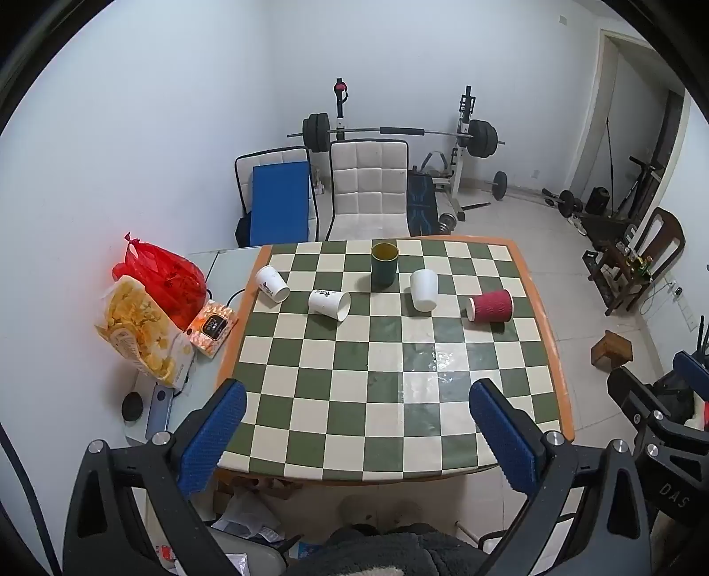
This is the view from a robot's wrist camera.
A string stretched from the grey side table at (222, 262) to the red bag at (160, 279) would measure 0.279 meters.
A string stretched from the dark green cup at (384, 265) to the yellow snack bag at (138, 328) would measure 0.599 meters.
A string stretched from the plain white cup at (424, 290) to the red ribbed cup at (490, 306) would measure 0.169 meters.
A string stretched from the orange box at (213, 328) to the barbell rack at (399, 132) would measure 1.871 meters.
